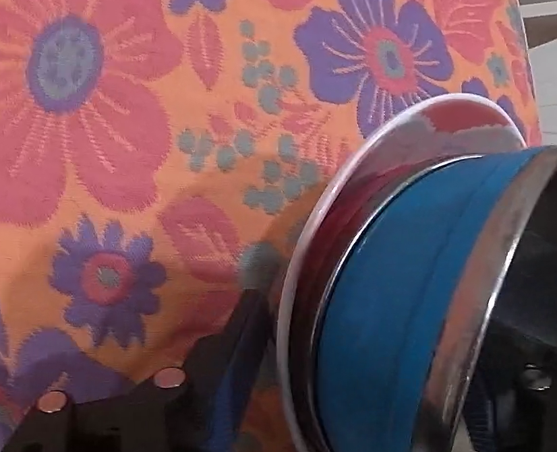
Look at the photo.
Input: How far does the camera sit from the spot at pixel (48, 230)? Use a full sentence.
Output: The distance between the lens and the spot at pixel (48, 230) is 12.4 cm.
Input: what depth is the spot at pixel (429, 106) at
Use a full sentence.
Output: From where the picture was taken, the spot at pixel (429, 106) is about 10.7 cm away.
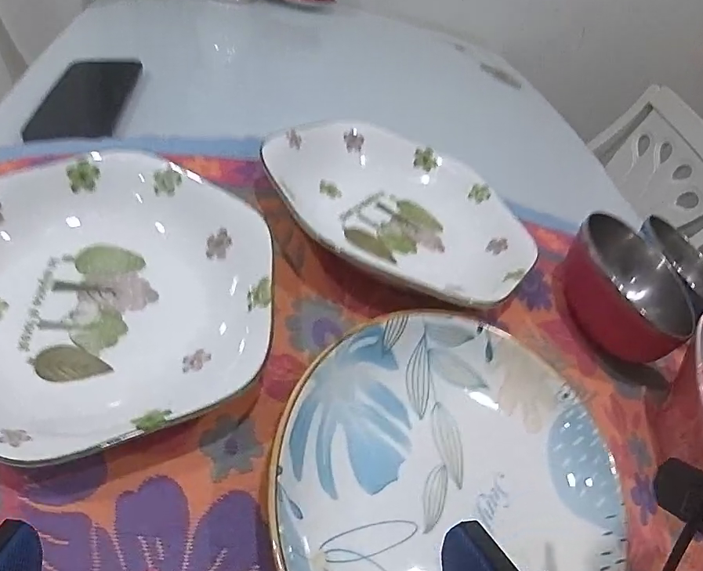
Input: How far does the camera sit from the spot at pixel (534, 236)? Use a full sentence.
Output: The distance between the lens and the spot at pixel (534, 236) is 40.8 cm.
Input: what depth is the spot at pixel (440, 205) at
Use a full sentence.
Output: From where the picture was taken, the spot at pixel (440, 205) is about 37.1 cm away.
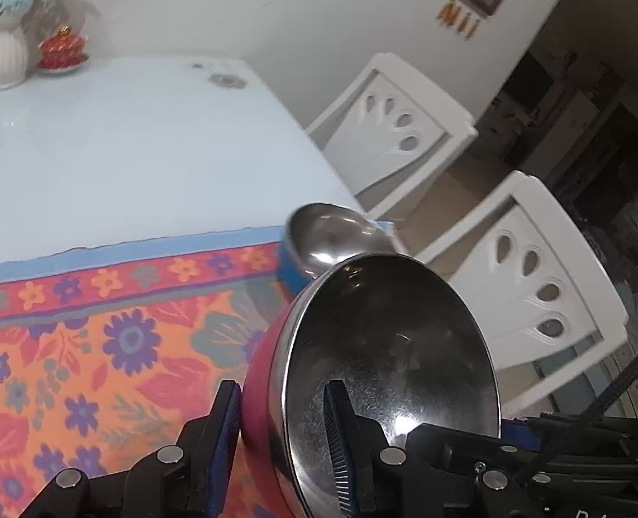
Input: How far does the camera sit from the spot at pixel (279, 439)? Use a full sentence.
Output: The distance between the lens and the spot at pixel (279, 439) is 7.9 cm.
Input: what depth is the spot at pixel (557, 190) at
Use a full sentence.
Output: From where the picture was taken, the spot at pixel (557, 190) is about 433.3 cm away.
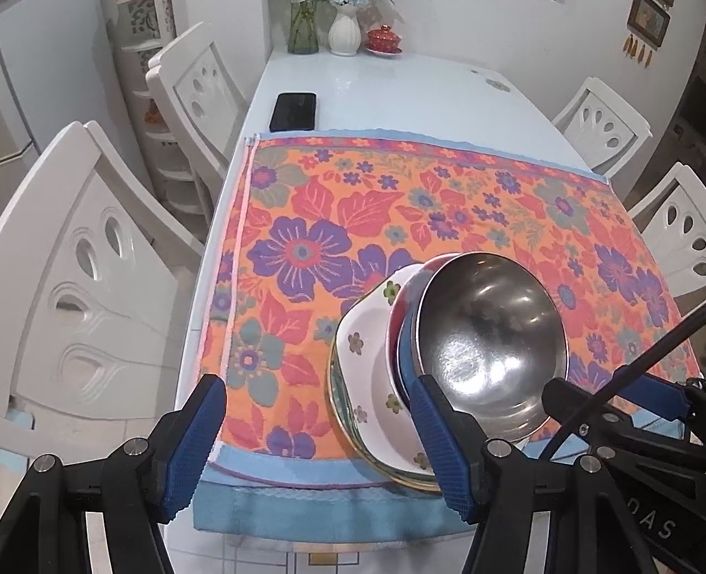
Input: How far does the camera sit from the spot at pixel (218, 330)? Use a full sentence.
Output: The distance between the lens and the spot at pixel (218, 330) is 29.9 cm.
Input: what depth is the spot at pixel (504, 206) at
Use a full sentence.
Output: From where the picture was taken, the spot at pixel (504, 206) is about 46.1 cm away.
